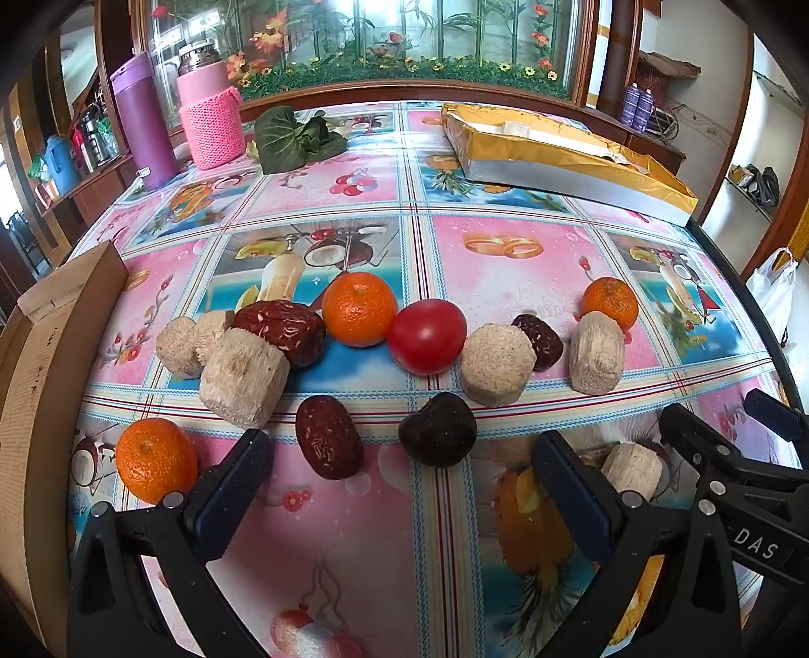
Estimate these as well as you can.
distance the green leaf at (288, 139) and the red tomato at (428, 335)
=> Somewhere around 28.1 cm.
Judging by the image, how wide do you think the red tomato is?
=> Around 2.9 cm, I'd say.
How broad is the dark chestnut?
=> The dark chestnut: about 2.5 cm.
